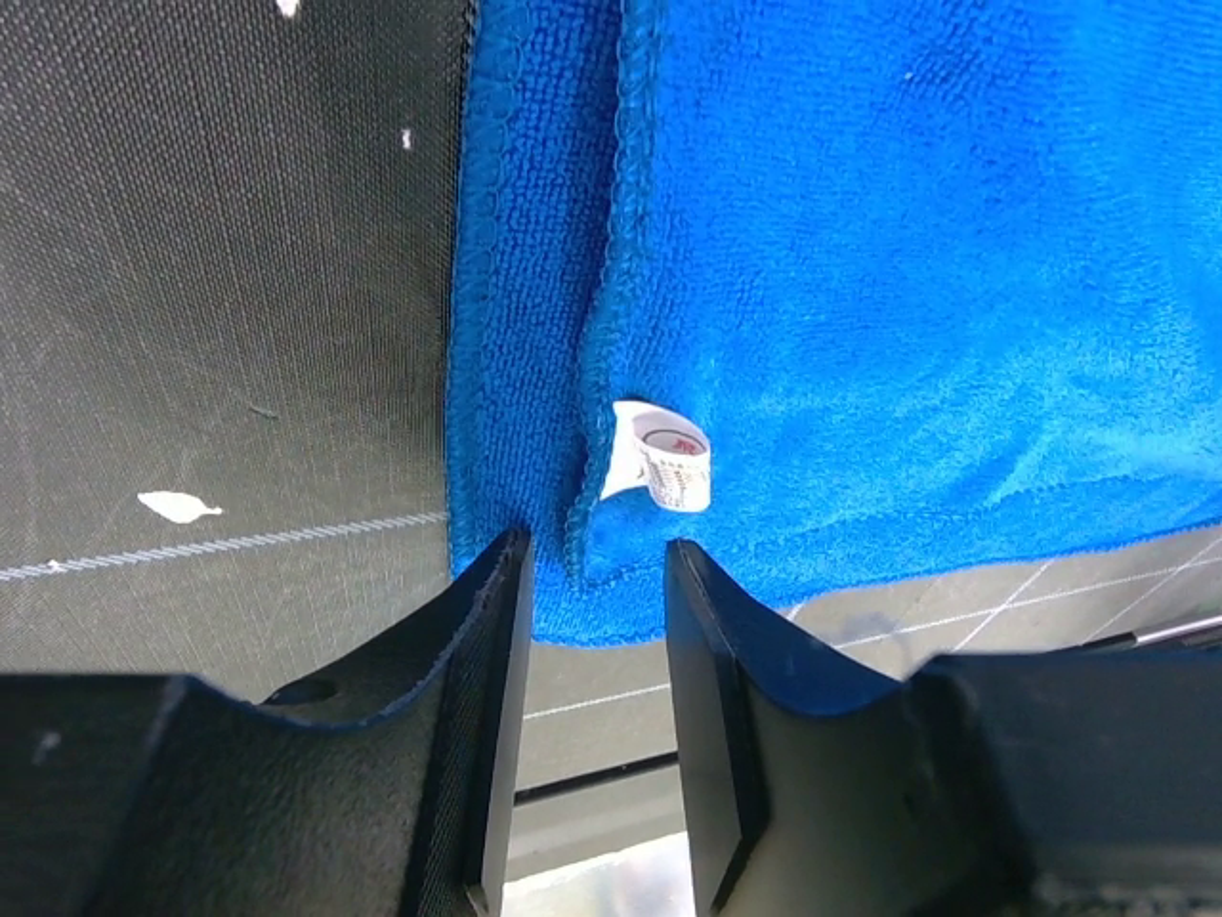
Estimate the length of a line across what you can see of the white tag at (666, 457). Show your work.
Physical size ~ 1.7 cm
Endpoints: (613, 450), (710, 463)
Size in pixels = sqrt((710 - 613)**2 + (463 - 450)**2) = 98 px
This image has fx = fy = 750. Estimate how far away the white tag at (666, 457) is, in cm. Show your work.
Distance from the camera = focal length * physical size / size in pixels = 750 * 1.7 / 98 = 13.0 cm
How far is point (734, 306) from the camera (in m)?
0.115
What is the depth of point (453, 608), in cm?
10.3
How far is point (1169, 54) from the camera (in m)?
0.102
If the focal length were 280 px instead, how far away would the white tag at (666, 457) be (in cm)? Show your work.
Distance from the camera = focal length * physical size / size in pixels = 280 * 1.7 / 98 = 4.9 cm
